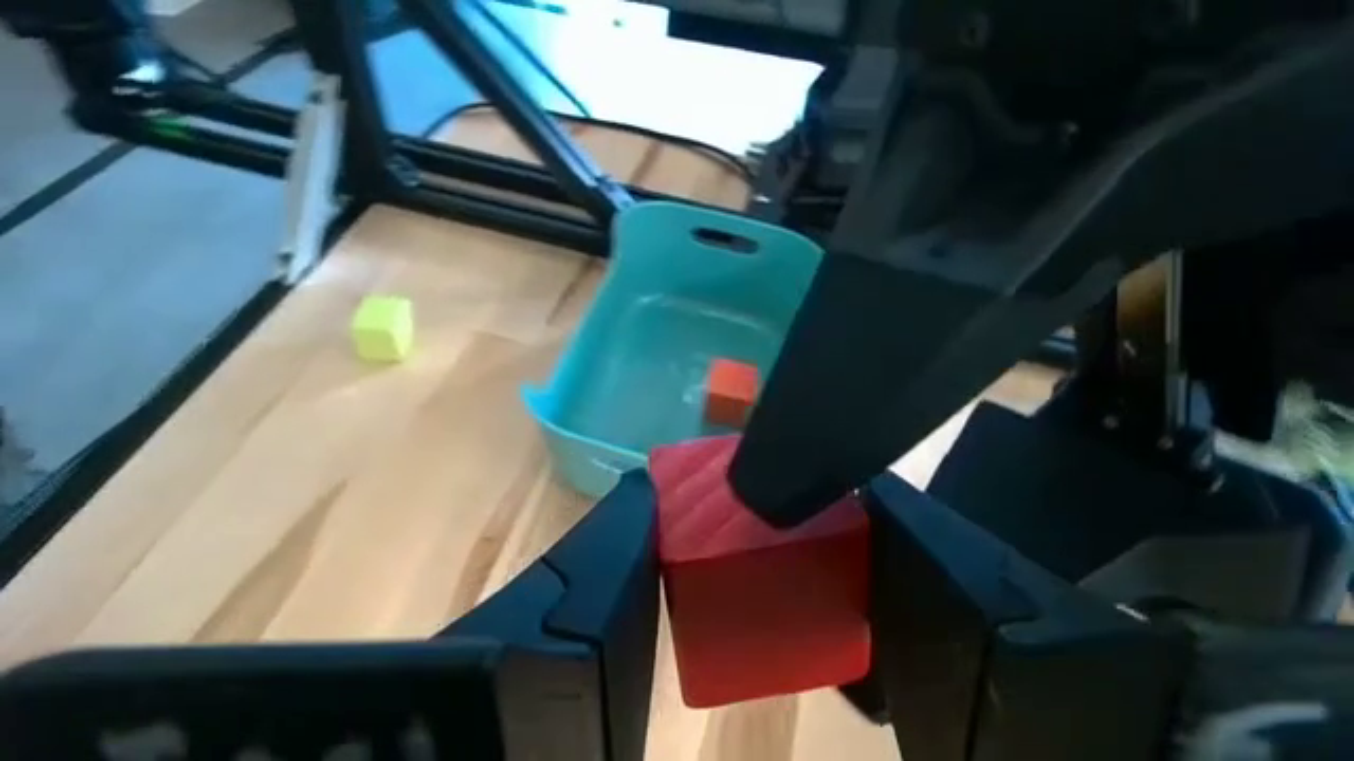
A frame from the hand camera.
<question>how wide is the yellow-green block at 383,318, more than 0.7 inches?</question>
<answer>Yep.</answer>
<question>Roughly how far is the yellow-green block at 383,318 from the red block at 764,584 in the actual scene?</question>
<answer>Approx. 16.7 inches.</answer>
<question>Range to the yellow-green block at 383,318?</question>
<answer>Approx. 17.7 inches.</answer>
